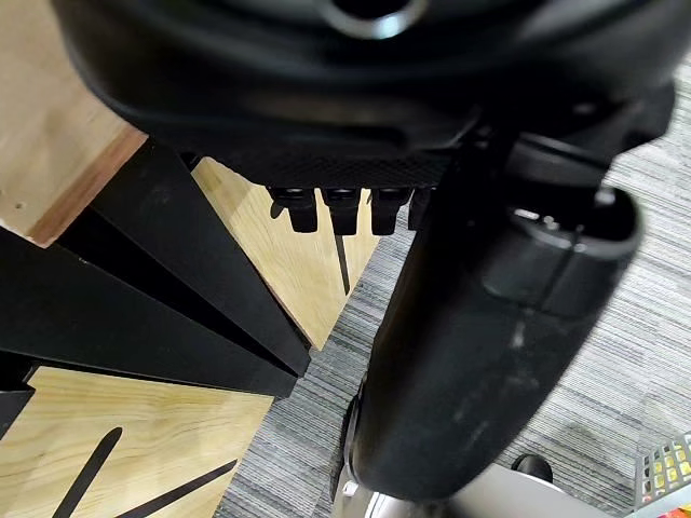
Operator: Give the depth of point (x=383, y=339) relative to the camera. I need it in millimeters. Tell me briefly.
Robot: Seen from the camera, point (x=383, y=339) lies at a depth of 69 millimeters.
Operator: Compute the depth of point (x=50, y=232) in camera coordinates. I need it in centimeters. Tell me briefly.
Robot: Point (x=50, y=232) sits 8.3 centimeters from the camera.
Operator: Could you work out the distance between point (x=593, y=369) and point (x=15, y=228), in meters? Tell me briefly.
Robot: The vector from point (x=593, y=369) to point (x=15, y=228) has a length of 0.803 meters.
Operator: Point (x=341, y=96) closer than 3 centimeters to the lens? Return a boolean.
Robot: false
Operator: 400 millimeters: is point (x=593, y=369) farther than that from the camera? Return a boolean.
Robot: true
